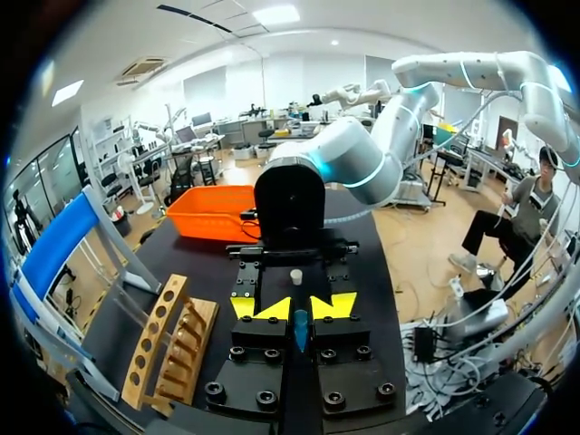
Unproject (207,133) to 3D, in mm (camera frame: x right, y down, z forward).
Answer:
(-2590, -2625, 4515)

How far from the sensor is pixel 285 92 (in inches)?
158.39

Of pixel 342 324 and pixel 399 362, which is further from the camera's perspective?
pixel 399 362

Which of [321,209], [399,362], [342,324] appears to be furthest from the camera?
[399,362]

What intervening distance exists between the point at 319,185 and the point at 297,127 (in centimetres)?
212.4

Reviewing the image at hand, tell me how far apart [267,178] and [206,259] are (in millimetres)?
336

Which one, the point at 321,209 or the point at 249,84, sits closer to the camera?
the point at 321,209

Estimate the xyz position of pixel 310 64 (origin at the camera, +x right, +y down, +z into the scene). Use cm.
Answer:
(27.7, -398.8, 347.8)

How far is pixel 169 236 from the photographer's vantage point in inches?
19.27

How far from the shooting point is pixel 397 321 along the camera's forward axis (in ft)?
0.908

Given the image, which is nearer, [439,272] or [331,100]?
[439,272]

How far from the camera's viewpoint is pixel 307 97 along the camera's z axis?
4020 mm

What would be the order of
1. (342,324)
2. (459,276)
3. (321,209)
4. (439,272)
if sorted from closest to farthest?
(342,324) → (321,209) → (459,276) → (439,272)

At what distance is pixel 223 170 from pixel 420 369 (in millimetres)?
3597

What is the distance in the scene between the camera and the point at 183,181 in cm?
103.5

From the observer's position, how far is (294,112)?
331.3 cm

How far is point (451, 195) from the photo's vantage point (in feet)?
7.434

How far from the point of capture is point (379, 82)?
106.1 centimetres

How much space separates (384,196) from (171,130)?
10.315 feet

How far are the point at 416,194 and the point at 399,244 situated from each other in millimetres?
749

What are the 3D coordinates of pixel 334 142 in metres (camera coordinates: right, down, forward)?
(0.056, -0.131, 0.276)

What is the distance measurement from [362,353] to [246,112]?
4631mm

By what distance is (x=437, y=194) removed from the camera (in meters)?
1.966
